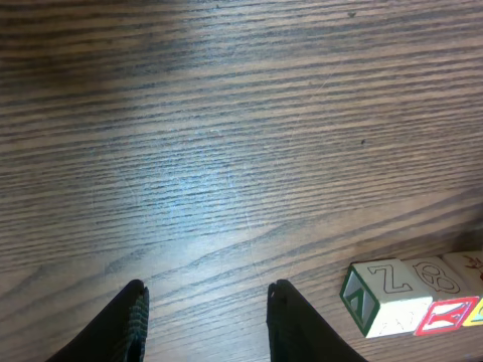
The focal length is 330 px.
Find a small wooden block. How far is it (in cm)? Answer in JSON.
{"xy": [385, 297], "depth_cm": 16.9}
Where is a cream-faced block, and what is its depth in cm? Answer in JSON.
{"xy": [455, 303], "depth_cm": 17.4}
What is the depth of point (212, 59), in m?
0.119
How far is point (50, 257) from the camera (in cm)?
15.4
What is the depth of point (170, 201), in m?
0.148
